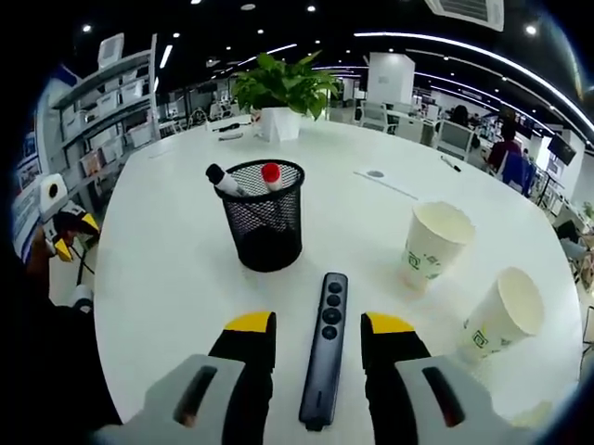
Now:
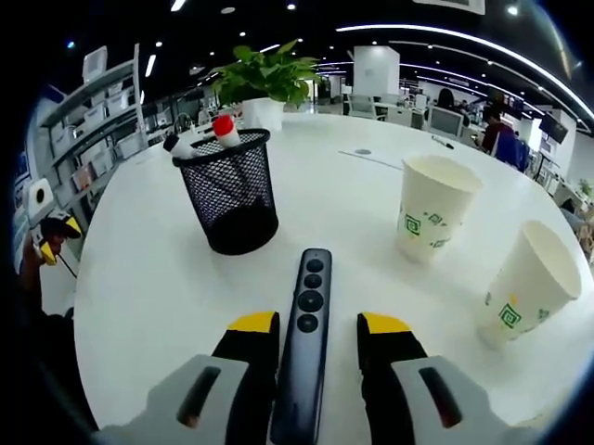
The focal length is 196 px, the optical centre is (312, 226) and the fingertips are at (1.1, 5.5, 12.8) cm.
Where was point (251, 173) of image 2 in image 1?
[285, 208]
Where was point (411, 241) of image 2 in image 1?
[411, 272]
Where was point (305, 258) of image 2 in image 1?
[327, 280]
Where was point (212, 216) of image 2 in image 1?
[245, 237]
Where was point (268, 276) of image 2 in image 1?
[295, 292]
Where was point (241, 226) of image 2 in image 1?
[272, 249]
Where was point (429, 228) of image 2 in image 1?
[426, 265]
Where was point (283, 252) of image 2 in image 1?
[307, 272]
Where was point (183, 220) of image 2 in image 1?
[210, 230]
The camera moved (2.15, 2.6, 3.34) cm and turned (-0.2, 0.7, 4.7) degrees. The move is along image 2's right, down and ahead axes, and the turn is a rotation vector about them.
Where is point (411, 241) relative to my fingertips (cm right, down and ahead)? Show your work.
Match in image 1: (411, 272)
Lens distortion: too large to triangulate
Estimated depth ≈ 15.2 cm
Right of the camera ≈ 8.5 cm
Down from the camera ≈ 1.3 cm
Offset = (right, down, depth) − fingertips = (8.5, 1.3, 15.2) − (1.1, 5.5, 12.8) = (7.4, -4.2, 2.4) cm
Would closing now pinch that exact spot? no
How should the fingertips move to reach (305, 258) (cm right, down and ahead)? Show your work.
Match in image 1: (327, 280)
Lens distortion: small
Corrected for the turn = (327, 280) rotated by (0.2, -0.7, -4.7) degrees = (329, 278)
Disparity in x = 329 − 305 = 24 px
Pixels from centre = 329 − 312 = 17 px
Depth = (focal length × move right − pixels from centre × move ahead) / disparity = (196 × 2.15 − 17 × 3.34) / 24 = (421.4 − 56.78) / 24 = 364.62 / 24 = 15.2 cm
Right of the camera = (x − centre x) × depth / focal length = (305 − 312) × 15.2 / 196 = -0.5 cm
Down from the camera = (y − centre y) × depth / focal length = (258 − 226) × 15.2 / 196 = 2.5 cm
Offset = (right, down, depth) − fingertips = (-0.5, 2.5, 15.2) − (1.1, 5.5, 12.8) = (-1.6, -3.0, 2.4) cm
Would closing now pinch that exact spot? no
